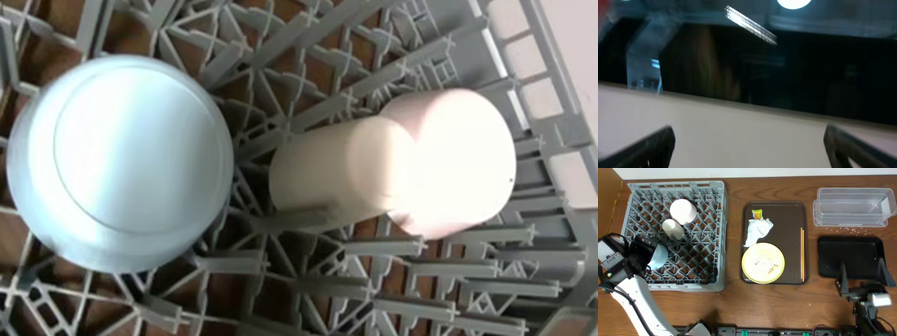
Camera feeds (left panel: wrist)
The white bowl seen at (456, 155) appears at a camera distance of 12.2 inches.
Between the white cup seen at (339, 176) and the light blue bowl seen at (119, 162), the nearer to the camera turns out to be the light blue bowl.
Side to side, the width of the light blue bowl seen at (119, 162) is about 4.4 inches.
